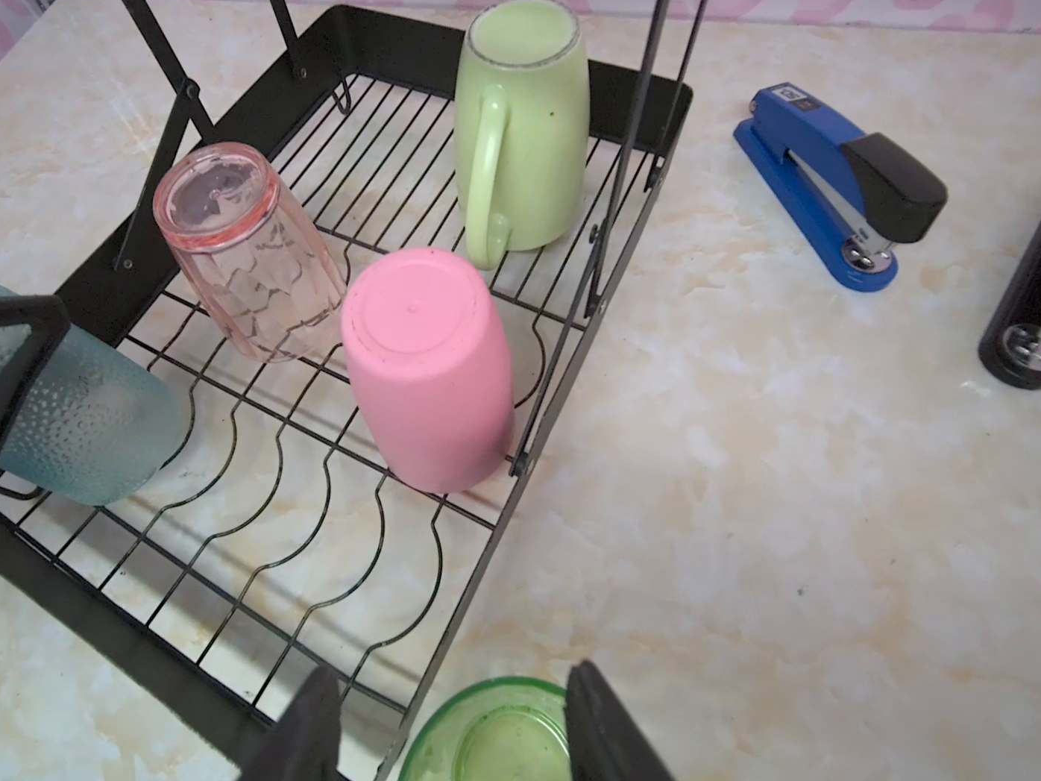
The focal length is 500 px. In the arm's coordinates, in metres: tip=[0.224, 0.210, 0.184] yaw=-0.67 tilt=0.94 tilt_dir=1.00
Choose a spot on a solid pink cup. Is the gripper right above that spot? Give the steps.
Solid pink cup: at (423, 336)
Going straight down, the gripper lands at: (475, 688)
Gap right in the image ~ -0.012 m
Gap up in the image ~ 0.109 m
Image right, in the arm's axes = (cos(yaw), sin(yaw)) = (cos(-0.67), sin(-0.67)) = (0.784, -0.621)
Image up, in the arm's axes = (-sin(yaw), cos(yaw)) = (0.621, 0.784)
Move = gap right * image right + gap up * image up = -0.012 * (0.784, -0.621) + 0.109 * (0.621, 0.784) = (0.058, 0.093) m
New position = tip + move = (0.224, 0.210) + (0.058, 0.093) = (0.282, 0.303) m
Distance to move = sqrt(0.058**2 + 0.093**2) = 0.110 m
Lined up (within 0.02 m)? 0.110 >= 0.02, so no
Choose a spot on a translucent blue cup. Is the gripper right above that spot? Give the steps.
Translucent blue cup: at (100, 426)
Going straight down, the gripper lands at: (475, 688)
Gap right in the image ~ -0.192 m
Gap up in the image ~ 0.113 m
Image right, in the arm's axes = (cos(yaw), sin(yaw)) = (cos(-0.67), sin(-0.67)) = (0.784, -0.621)
Image up, in the arm's axes = (-sin(yaw), cos(yaw)) = (0.621, 0.784)
Move = gap right * image right + gap up * image up = -0.192 * (0.784, -0.621) + 0.113 * (0.621, 0.784) = (-0.080, 0.208) m
New position = tip + move = (0.224, 0.210) + (-0.080, 0.208) = (0.144, 0.418) m
Distance to move = sqrt((-0.080)**2 + 0.208**2) = 0.223 m
Lined up (within 0.02 m)? 0.223 >= 0.02, so no
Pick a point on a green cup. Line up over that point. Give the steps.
Green cup: at (523, 74)
Going straight down, the gripper lands at: (475, 688)
Gap right in the image ~ 0.035 m
Gap up in the image ~ 0.246 m
Image right, in the arm's axes = (cos(yaw), sin(yaw)) = (cos(-0.67), sin(-0.67)) = (0.784, -0.621)
Image up, in the arm's axes = (-sin(yaw), cos(yaw)) = (0.621, 0.784)
Move = gap right * image right + gap up * image up = 0.035 * (0.784, -0.621) + 0.246 * (0.621, 0.784) = (0.180, 0.171) m
New position = tip + move = (0.224, 0.210) + (0.180, 0.171) = (0.404, 0.381) m
Distance to move = sqrt(0.180**2 + 0.171**2) = 0.248 m
Lined up before moving (within 0.02 m)? 0.248 >= 0.02, so no
